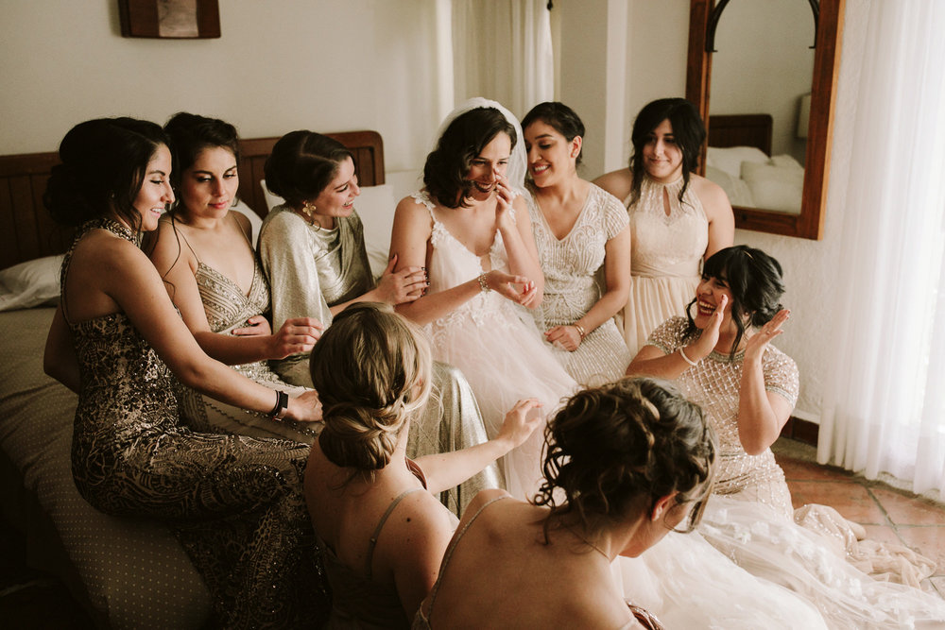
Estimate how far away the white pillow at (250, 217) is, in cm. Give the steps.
Opposite edges: (233, 206), (256, 245)
Actual size ≈ 19.3 cm
Apparent size = √((256 - 233)² + (245 - 206)²) = 45 px
Focal length ≈ 790 px
Depth = focal length × actual size / apparent size = 790 × 19.3 / 45 = 338.8 cm
